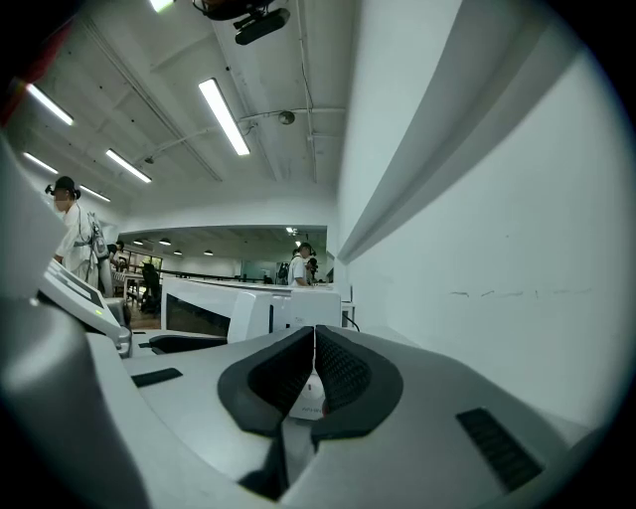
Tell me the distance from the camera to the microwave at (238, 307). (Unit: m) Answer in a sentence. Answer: The distance from the camera to the microwave at (238, 307) comes out to 0.16 m.
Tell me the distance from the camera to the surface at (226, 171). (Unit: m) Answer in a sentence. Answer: Relative to the camera, the surface at (226, 171) sits at a depth of 2.94 m.
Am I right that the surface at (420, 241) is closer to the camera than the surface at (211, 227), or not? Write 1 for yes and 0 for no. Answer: 1
